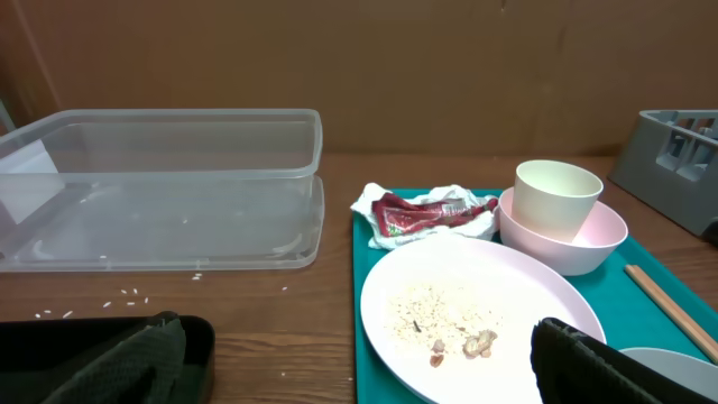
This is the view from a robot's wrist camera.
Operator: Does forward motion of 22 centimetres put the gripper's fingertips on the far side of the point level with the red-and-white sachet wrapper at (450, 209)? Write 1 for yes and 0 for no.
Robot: 0
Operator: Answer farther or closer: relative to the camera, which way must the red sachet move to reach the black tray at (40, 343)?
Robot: Closer.
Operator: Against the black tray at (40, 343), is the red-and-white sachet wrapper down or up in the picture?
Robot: Up.
